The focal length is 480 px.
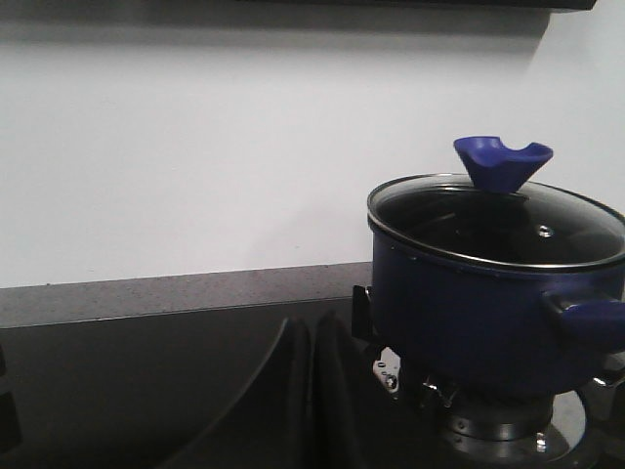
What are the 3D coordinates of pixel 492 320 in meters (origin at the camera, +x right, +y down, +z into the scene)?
(0.100, 0.059, 0.269)

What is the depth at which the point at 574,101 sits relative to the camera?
1.959 ft

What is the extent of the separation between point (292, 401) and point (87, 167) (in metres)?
0.512

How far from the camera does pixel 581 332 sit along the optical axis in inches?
9.31

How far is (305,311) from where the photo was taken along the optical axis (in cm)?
50.0

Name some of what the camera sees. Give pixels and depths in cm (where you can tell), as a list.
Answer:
- glass lid (502, 221)
- stubby blue side handle (590, 323): 23.2 cm

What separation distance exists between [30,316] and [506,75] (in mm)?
583

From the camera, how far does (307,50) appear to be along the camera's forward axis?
1.714ft

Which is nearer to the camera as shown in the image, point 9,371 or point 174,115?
point 9,371

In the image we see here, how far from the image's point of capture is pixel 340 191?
582 mm

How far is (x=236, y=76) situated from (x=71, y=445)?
0.366m

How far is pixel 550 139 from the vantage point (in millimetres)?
607

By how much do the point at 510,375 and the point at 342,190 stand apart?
0.336 meters

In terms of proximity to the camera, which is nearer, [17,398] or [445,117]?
[17,398]

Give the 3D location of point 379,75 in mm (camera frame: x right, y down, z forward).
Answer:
(75, -157, 545)

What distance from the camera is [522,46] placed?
0.565m

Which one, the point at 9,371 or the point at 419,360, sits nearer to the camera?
the point at 419,360

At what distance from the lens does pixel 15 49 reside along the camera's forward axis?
0.469 metres
